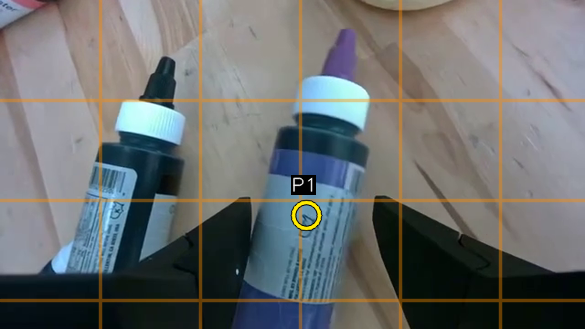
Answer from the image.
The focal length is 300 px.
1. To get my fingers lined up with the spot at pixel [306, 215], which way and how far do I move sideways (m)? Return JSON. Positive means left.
{"left_m": 0.005}
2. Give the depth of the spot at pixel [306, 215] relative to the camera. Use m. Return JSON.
{"estimate_m": 0.092}
